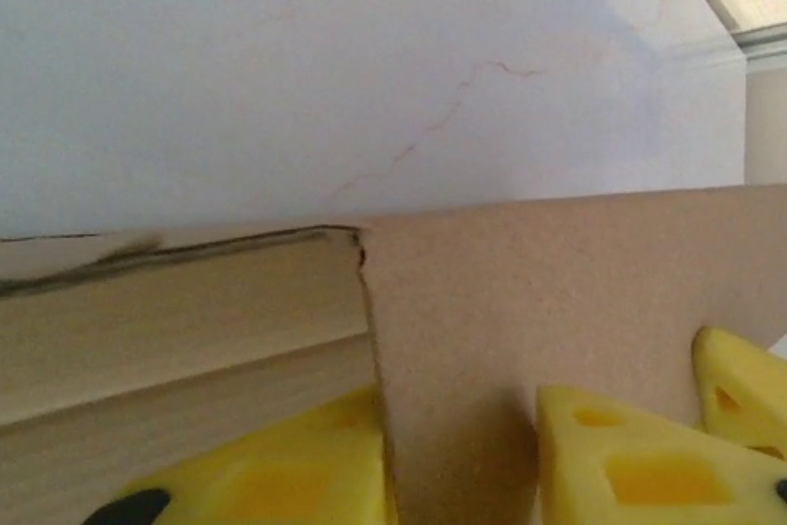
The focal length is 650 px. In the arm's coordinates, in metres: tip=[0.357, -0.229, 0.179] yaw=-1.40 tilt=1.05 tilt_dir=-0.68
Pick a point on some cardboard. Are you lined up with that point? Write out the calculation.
Cardboard: at (103, 359)
Where the gripper would land, going straight down: (472, 417)
Offset right in the image ≈ 0.014 m, ignoring height (the point only appears left of the landing spot because of the viewpoint)
Offset up in the image ≈ -0.003 m
Image right, in the arm's axes = (cos(yaw), sin(yaw)) = (cos(-1.40), sin(-1.40)) = (0.170, -0.985)
Image up, in the arm's axes = (-sin(yaw), cos(yaw)) = (0.985, 0.170)
Move = offset right × image right + offset up × image up = 0.014 × (0.170, -0.985) + (-0.003) × (0.985, 0.170) = (-0.001, -0.014) m
Target = tip + move = (0.357, -0.229) + (-0.001, -0.014) = (0.356, -0.243) m
Distance to move = √((-0.001)² + (-0.014)²) = 0.014 m
Lined up (within 0.02 m)? 0.014 < 0.02, so yes
